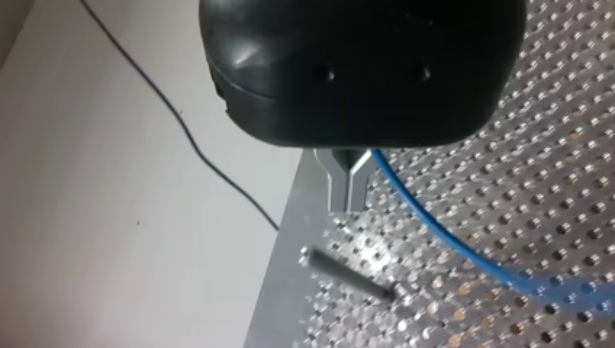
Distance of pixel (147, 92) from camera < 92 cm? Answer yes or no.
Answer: no
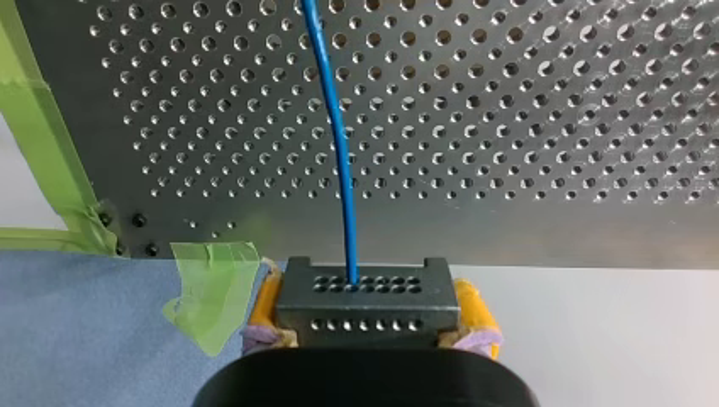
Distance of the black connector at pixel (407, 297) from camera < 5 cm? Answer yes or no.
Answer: no
